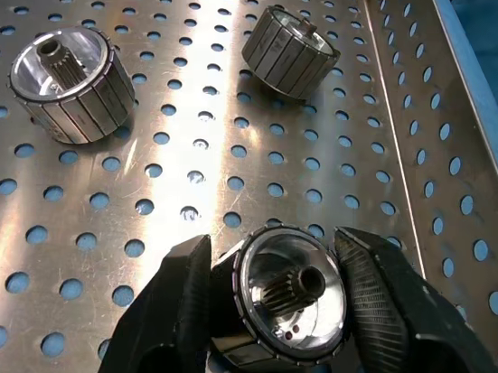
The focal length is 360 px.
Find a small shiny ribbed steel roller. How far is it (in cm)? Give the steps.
Location: (286, 52)
Endpoints: (254, 30), (324, 76)
Apparent size = sqrt((324 - 254)^2 + (76 - 30)^2) = 84 px
Physical size: about 3.6 cm
Depth = focal length * physical size / apparent size = 360 * 3.6 / 84 = 15.4 cm
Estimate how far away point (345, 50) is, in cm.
19.6
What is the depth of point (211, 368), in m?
0.101
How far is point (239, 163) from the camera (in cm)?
14.2
